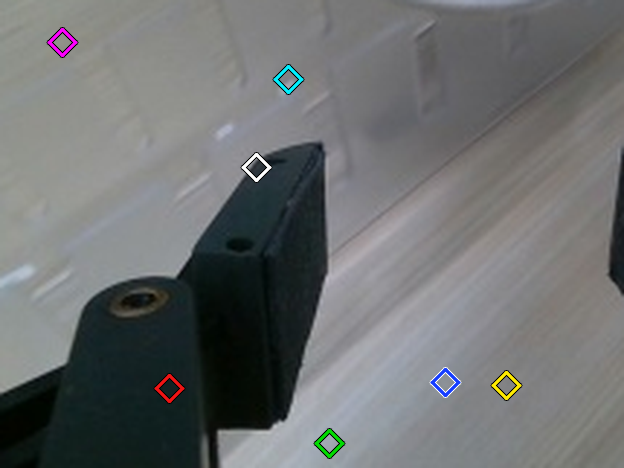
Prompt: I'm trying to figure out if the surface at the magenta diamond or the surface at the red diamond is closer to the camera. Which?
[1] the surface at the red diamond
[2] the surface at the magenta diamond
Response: 1

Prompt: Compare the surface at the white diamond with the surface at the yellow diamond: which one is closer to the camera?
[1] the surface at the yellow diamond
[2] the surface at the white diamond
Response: 2

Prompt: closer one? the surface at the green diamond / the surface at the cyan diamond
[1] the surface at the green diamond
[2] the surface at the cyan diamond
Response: 1

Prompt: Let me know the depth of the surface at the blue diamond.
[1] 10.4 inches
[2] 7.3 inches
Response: 2

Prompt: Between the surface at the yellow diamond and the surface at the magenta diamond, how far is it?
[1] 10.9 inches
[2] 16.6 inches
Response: 1

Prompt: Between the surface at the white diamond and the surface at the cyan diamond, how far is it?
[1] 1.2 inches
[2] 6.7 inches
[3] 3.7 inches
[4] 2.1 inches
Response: 2

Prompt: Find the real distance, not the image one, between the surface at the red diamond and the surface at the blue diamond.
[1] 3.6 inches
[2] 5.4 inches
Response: 2

